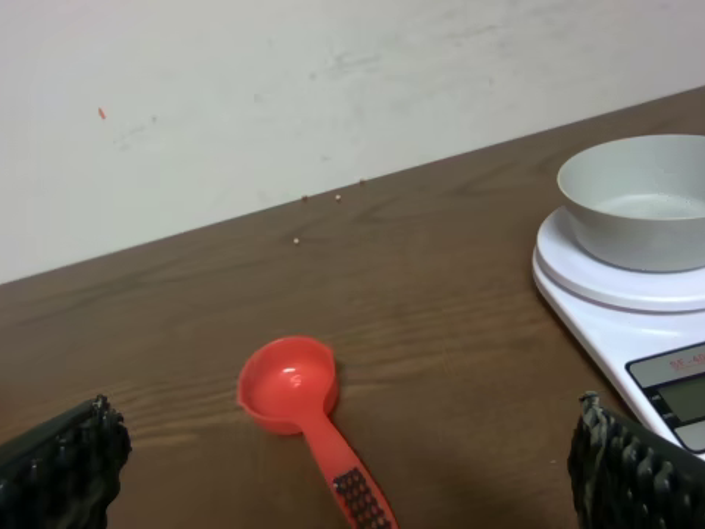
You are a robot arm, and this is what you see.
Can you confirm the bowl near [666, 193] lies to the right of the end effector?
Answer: Yep.
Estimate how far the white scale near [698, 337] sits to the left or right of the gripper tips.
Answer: Something like 7.6 in right.
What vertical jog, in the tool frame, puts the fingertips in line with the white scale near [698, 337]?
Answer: It's 3.1 in down in the gripper's frame.
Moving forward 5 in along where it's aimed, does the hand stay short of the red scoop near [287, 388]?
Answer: Yep.
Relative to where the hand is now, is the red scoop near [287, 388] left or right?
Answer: Left for the red scoop near [287, 388].
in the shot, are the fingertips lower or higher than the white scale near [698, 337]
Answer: In the shot, the fingertips appear lower than the white scale near [698, 337].
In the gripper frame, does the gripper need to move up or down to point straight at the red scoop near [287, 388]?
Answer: Move down.
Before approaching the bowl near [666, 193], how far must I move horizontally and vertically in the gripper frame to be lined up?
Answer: You'd move 9.0 in right and 1.3 in down.
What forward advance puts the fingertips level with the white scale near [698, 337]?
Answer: Approximately 5.9 in.
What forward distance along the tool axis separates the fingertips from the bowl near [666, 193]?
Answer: About 10.3 in.
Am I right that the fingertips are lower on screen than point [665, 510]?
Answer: Nope.
